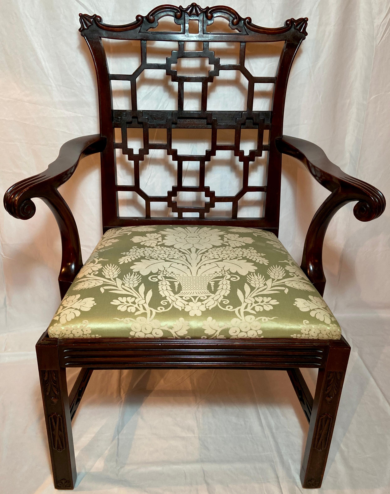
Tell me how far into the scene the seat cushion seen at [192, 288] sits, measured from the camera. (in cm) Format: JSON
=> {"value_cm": 129.4}
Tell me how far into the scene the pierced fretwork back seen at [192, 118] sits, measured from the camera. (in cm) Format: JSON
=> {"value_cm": 160.3}
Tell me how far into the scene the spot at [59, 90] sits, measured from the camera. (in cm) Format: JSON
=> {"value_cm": 167.1}
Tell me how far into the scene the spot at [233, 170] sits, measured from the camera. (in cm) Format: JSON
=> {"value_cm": 175.7}
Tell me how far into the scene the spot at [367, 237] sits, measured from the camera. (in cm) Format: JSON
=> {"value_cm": 191.0}
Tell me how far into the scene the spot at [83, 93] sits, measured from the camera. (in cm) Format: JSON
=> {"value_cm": 167.7}
